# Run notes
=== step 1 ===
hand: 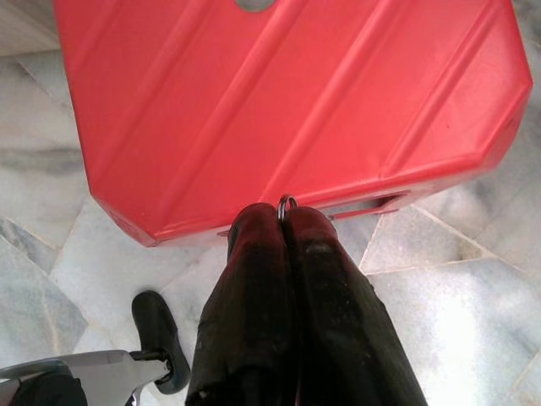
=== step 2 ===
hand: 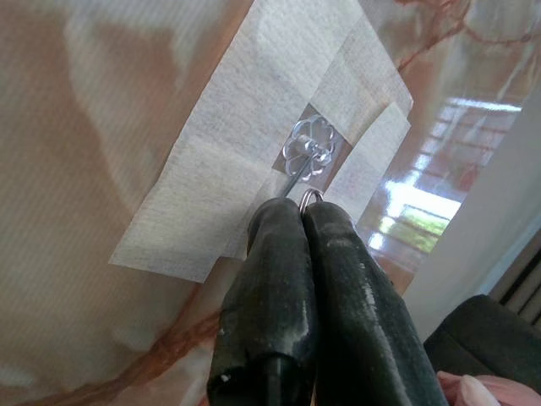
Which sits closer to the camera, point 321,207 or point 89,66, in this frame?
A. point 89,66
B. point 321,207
A
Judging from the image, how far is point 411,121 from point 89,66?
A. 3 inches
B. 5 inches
B
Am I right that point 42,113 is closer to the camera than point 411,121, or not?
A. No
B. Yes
B
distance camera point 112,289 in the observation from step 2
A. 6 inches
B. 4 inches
B
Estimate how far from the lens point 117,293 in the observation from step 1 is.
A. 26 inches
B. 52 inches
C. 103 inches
A
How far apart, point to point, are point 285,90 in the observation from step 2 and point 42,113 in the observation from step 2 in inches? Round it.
2 inches
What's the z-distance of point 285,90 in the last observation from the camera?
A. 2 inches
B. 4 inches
B
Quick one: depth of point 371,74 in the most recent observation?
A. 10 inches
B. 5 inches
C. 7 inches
B
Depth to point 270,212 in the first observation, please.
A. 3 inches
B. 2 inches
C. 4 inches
C
